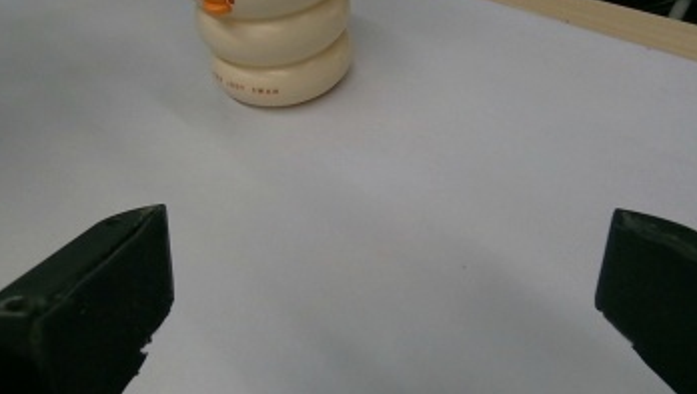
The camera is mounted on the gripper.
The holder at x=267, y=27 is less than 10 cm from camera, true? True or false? false
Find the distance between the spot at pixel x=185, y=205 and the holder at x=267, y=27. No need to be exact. ~11 cm
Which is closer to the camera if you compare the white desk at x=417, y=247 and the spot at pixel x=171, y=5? the white desk at x=417, y=247
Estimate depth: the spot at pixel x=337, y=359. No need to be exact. ~19 cm
